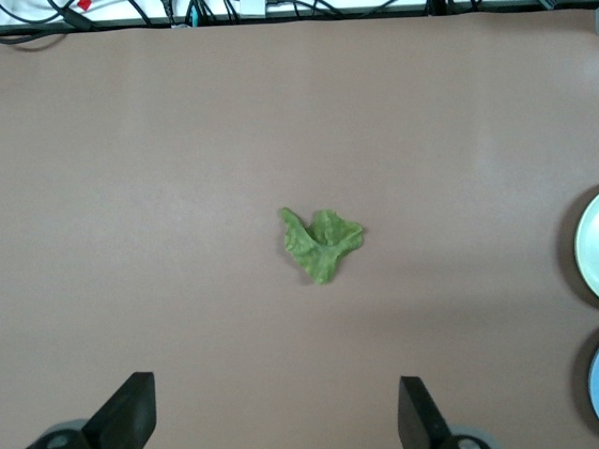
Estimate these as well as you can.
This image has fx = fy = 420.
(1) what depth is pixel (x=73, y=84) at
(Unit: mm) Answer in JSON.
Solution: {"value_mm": 628}
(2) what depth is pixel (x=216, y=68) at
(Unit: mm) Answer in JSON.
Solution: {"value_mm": 627}
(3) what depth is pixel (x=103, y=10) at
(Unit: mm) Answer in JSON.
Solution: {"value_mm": 632}
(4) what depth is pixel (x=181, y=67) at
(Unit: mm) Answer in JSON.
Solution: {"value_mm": 627}
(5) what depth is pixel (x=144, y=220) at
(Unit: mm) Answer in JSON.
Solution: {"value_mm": 617}
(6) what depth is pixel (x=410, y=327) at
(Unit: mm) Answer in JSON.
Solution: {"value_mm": 606}
